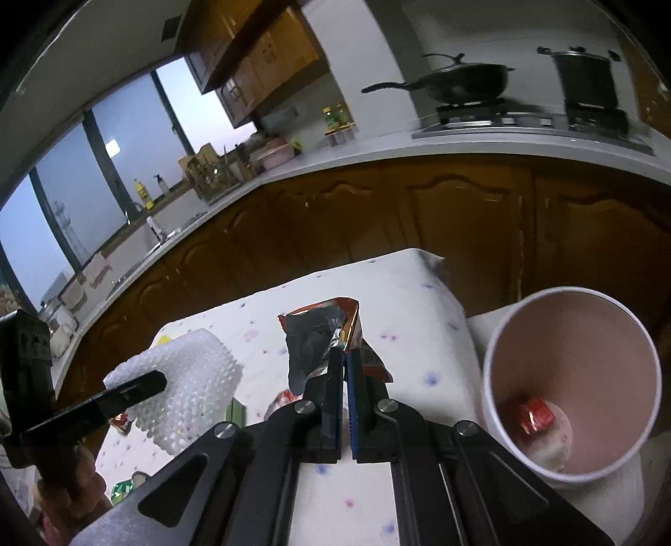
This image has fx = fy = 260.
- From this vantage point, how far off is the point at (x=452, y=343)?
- Roughly 9.9 in.
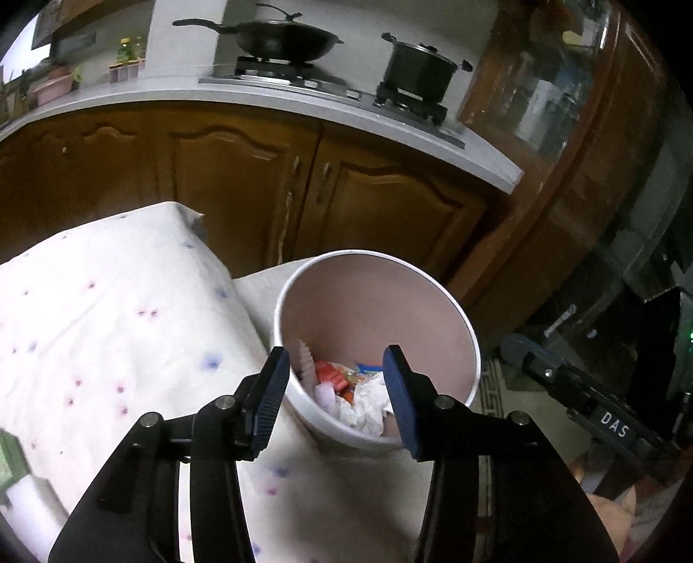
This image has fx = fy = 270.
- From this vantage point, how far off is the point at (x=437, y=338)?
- Roughly 11.5 in.
